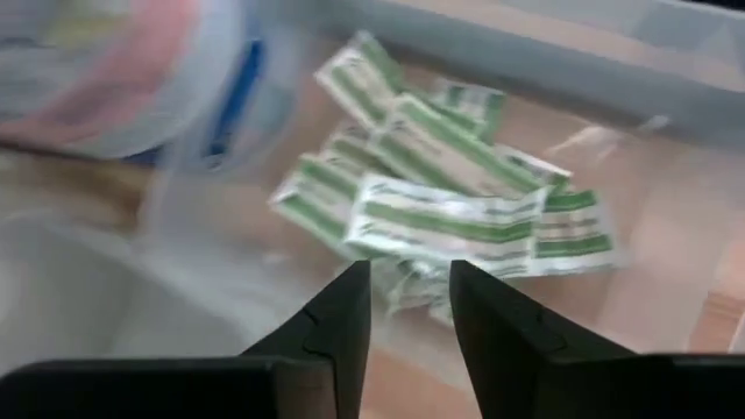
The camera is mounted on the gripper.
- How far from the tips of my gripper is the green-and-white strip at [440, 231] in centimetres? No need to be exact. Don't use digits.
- six centimetres
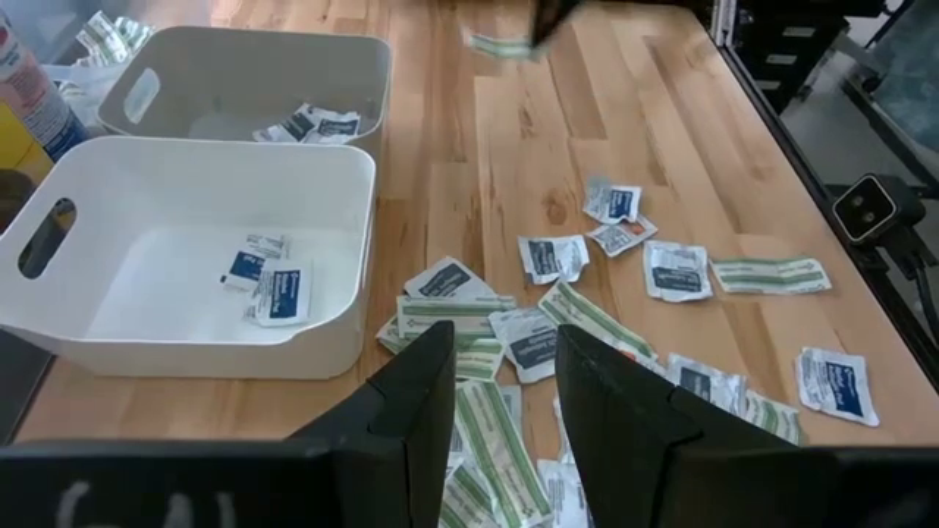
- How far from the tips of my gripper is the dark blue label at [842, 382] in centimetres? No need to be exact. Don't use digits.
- thirty-three centimetres
